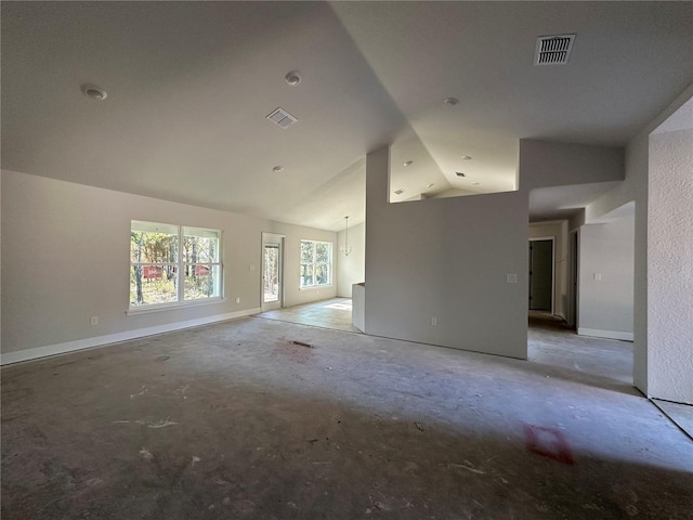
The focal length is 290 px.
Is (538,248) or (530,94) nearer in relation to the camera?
(530,94)

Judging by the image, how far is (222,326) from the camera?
5.80m

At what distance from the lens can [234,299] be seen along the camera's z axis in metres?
6.70

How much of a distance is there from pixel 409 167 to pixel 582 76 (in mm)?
3692

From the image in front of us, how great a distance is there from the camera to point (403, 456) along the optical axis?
2.01 meters

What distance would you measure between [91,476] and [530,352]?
16.6ft

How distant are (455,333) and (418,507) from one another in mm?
3273

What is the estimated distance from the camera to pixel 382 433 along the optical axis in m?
2.27

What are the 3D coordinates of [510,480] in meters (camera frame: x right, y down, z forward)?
(1.01, 1.36, 1.79)

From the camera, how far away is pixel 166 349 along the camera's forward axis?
430 cm

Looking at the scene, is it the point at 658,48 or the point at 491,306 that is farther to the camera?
the point at 491,306

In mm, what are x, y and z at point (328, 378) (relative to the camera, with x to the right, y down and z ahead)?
(-204, 1352, 3309)

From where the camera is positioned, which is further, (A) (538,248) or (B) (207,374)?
(A) (538,248)

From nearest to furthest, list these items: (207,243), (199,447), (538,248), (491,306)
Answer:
(199,447) → (491,306) → (207,243) → (538,248)

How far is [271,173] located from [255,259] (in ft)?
8.83

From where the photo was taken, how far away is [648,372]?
116 inches

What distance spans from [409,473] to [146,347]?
4272 mm

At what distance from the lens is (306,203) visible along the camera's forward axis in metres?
7.09

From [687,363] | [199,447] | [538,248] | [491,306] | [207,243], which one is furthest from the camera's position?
[538,248]

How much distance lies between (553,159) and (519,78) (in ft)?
5.52

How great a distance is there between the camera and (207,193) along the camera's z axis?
533 centimetres

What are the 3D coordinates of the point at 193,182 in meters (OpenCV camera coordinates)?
(-2.57, -1.30, 4.87)

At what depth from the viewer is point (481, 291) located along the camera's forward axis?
173 inches
